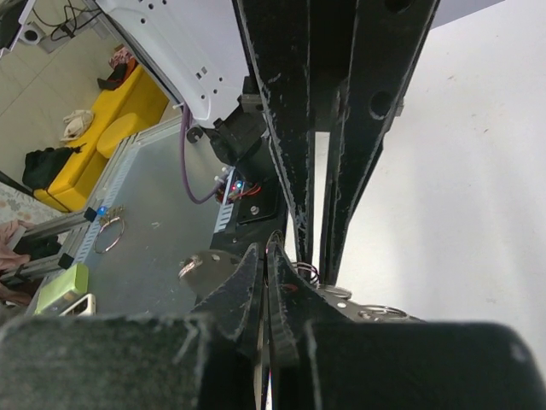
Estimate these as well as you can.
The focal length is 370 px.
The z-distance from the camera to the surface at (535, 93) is 46 centimetres.
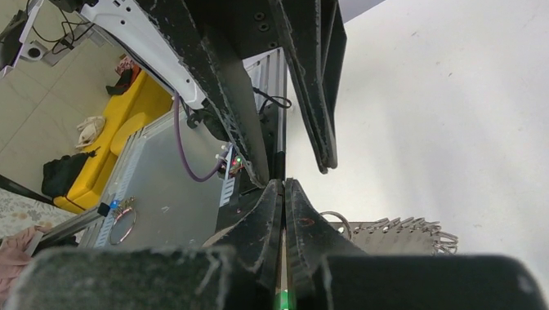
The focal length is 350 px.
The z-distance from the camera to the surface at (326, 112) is 15 centimetres.
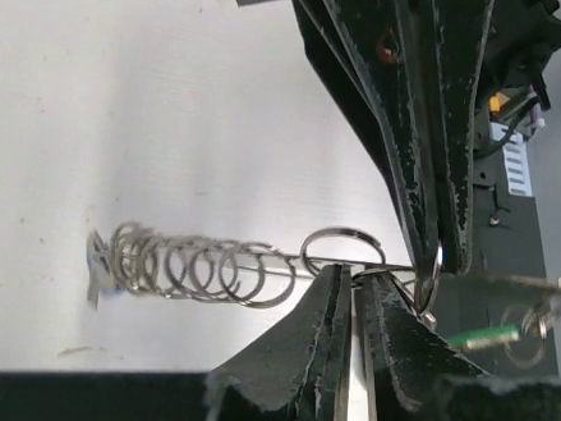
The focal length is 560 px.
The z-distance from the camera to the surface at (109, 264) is 37 centimetres.
